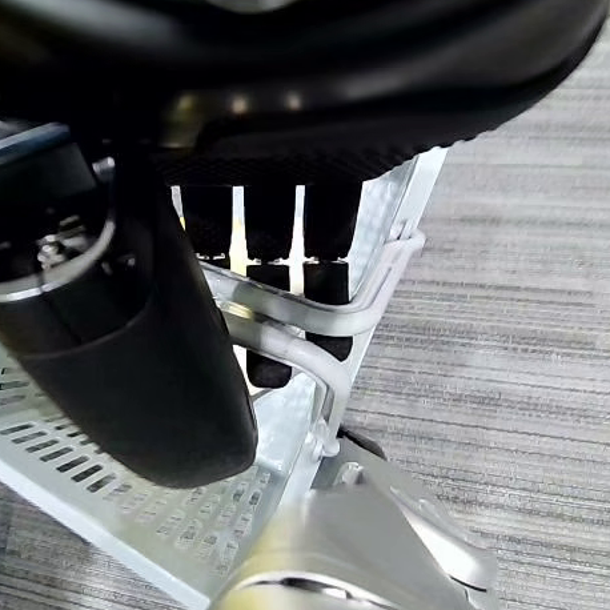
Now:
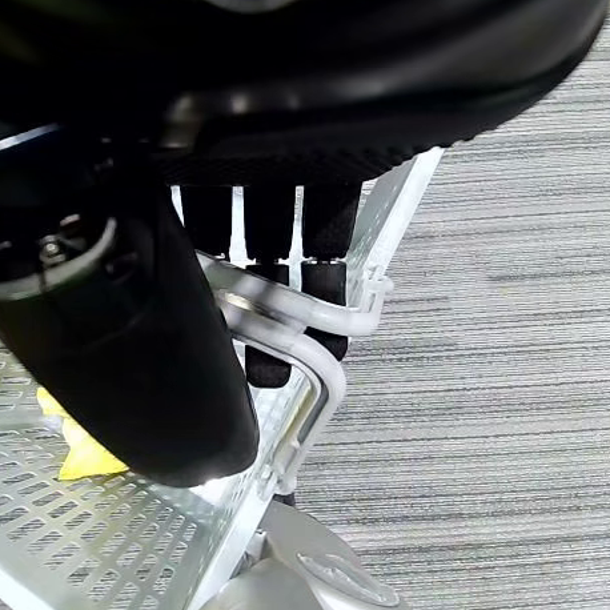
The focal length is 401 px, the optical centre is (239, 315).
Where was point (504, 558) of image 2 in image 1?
[600, 568]
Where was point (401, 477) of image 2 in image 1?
[503, 467]
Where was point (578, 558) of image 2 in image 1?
out of view
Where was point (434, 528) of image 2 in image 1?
[530, 523]
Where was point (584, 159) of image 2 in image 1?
out of view
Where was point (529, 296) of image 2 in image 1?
out of view
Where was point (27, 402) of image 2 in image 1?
hidden
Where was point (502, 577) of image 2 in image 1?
[594, 585]
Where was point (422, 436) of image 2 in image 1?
[535, 431]
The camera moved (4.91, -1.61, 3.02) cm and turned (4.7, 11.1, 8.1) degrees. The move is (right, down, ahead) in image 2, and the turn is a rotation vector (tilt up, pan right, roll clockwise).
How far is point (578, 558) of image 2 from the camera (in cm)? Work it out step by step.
In image 1: out of view, so can't triangulate
Depth by eye ≈ 50.8 cm
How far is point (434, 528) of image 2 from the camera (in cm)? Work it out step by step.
In image 1: (530, 523)
Lens distortion: small
With the camera's turn undone = (530, 523) rotated by (-4.7, -11.1, -8.1) degrees = (459, 504)
Shift in x = 459 - 434 = 25 px
Pixels from centre = 459 - 239 = 220 px
Depth = (focal length × move right - pixels from centre × move ahead) / shift = (401 × 4.91 - 220 × 3.02) / 25 = (1968.91 - 664.4) / 25 = 1304.51 / 25 = 52.2 cm
